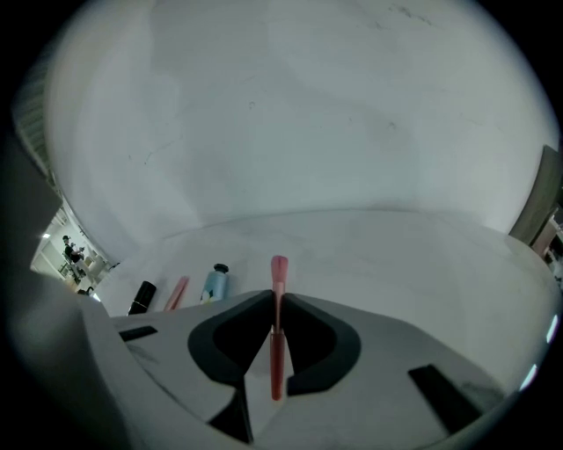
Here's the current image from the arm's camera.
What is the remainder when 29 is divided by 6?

The remainder is 5.

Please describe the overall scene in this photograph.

A wide-angle view shows a pale work surface in front of a plain white backdrop, with dark gripper fingers in the foreground around a slender pink item. Several small objects, including a black cylinder and a light blue container with a dark cap, lie on the left side of the surface. Part of a room is visible beyond the left edge of the backdrop.

What's the distance to the slim pink stick at pixel (278,268) from the camera position, in centimetres? Answer in a sentence.

From the viewpoint of this photo, the slim pink stick at pixel (278,268) is 11.7cm away.

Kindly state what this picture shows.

The picture shows a dark two-fingered gripper with a slender pink item between its fingers, above a pale surface on which a few small objects lie.

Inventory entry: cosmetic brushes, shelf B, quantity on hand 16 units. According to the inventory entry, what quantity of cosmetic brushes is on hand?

The quantity on hand is 16 units.

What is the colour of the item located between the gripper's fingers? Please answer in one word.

Pink

How far are point (178,263) and the slim pink stick at pixel (278,268) from each other, in centimetres? Answer in a sentence.

The actual distance between point (178,263) and the slim pink stick at pixel (278,268) is close to 18.7cm.

